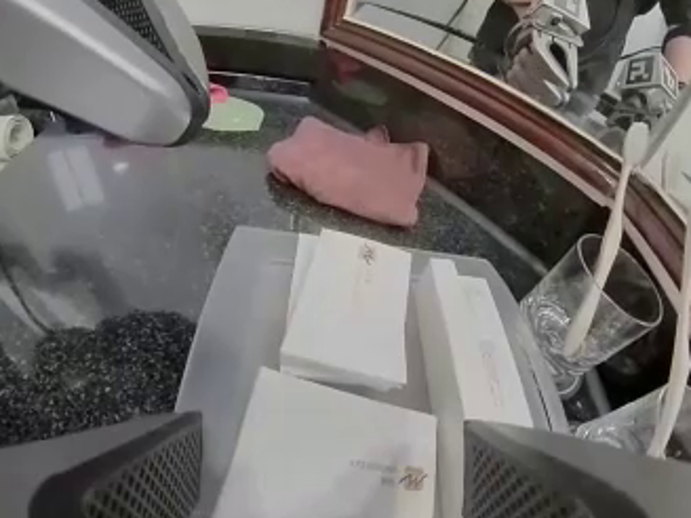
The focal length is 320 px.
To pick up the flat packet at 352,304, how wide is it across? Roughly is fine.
55 mm

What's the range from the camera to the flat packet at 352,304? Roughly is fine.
146 mm

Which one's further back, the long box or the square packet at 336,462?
the long box

